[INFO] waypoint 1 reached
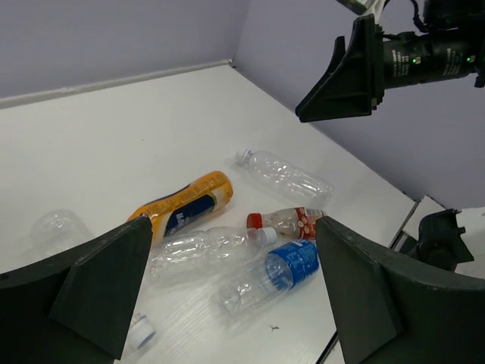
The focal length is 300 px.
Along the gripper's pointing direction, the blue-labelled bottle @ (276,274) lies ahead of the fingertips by 105 mm.
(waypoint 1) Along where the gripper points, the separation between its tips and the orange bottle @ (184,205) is 185 mm.
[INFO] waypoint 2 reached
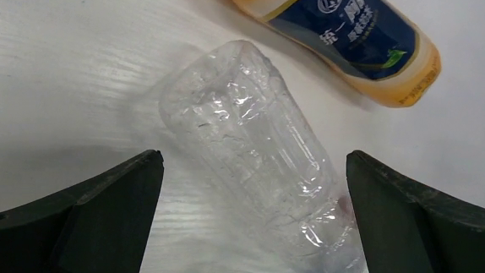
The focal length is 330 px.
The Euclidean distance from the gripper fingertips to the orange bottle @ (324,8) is 87 mm.
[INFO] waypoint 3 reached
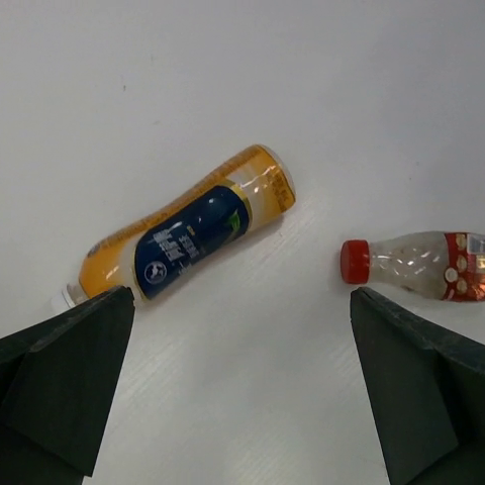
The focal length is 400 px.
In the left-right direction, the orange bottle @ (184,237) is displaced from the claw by 50 mm to the left.
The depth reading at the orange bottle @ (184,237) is 311 mm.
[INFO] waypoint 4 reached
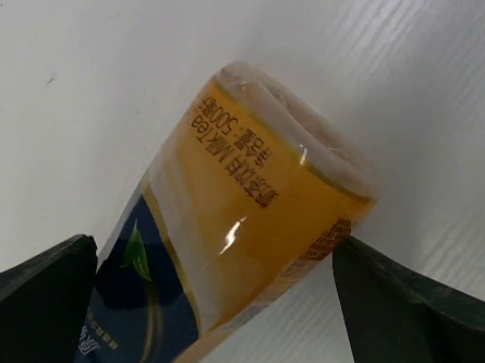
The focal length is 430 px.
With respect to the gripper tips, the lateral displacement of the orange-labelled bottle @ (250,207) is 11 mm to the right.
